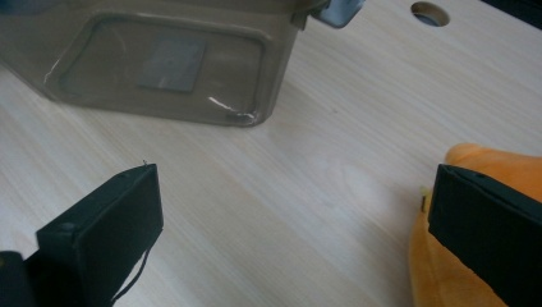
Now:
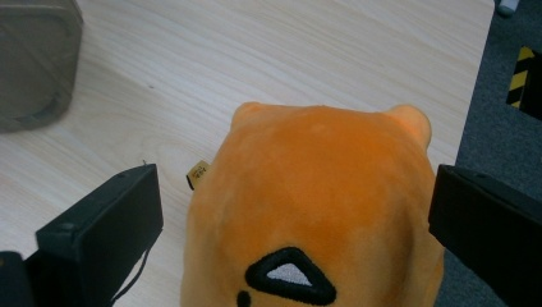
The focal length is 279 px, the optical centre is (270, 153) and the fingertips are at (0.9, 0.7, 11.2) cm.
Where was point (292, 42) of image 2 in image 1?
[456, 97]
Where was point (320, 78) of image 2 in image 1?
[485, 134]
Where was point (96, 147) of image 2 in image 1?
[289, 154]
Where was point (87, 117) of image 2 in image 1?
[281, 125]
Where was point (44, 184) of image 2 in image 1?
[246, 176]
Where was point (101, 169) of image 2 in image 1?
[293, 174]
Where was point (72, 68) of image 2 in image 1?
[275, 82]
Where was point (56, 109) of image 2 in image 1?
[258, 113]
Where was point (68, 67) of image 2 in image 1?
[270, 79]
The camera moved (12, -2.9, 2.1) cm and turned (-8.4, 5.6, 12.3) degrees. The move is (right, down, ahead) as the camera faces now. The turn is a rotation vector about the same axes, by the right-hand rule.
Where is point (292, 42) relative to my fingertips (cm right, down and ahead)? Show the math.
Match in image 1: (456, 97)
Lens distortion: small
Corrected for the turn = (456, 97) rotated by (8.4, -5.6, -12.3) degrees = (407, 22)
Disparity in x = 407 - 292 = 115 px
Pixels from centre = 407 - 270 = 137 px
Depth = (focal length * move right - pixels from centre * move ahead) / disparity = (279 * 12 - 137 * 2.1) / 115 = (3348 - 287.7) / 115 = 3060.3 / 115 = 26.6 cm
Right of the camera = (x - centre x) * depth / focal length = (292 - 270) * 26.6 / 279 = 2.1 cm
Down from the camera = (y - centre y) * depth / focal length = (42 - 153) * 26.6 / 279 = -10.6 cm
From the fingertips = (right, down, depth) - fingertips = (2.1, -10.6, 26.6) - (0.9, 0.7, 11.2) = (1.2, -11.3, 15.4) cm
Is that point where the fingertips would close? no
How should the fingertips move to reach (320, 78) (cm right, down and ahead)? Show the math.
Match in image 1: (485, 134)
Lens distortion: small
Corrected for the turn = (485, 134) rotated by (8.4, -5.6, -12.3) degrees = (438, 54)
Disparity in x = 438 - 320 = 118 px
Pixels from centre = 438 - 270 = 168 px
Depth = (focal length * move right - pixels from centre * move ahead) / disparity = (279 * 12 - 168 * 2.1) / 118 = (3348 - 352.8) / 118 = 2995.2 / 118 = 25.4 cm
Right of the camera = (x - centre x) * depth / focal length = (320 - 270) * 25.4 / 279 = 4.6 cm
Down from the camera = (y - centre y) * depth / focal length = (78 - 153) * 25.4 / 279 = -6.8 cm
From the fingertips = (right, down, depth) - fingertips = (4.6, -6.8, 25.4) - (0.9, 0.7, 11.2) = (3.7, -7.5, 14.2) cm
Is that point where the fingertips would close? no
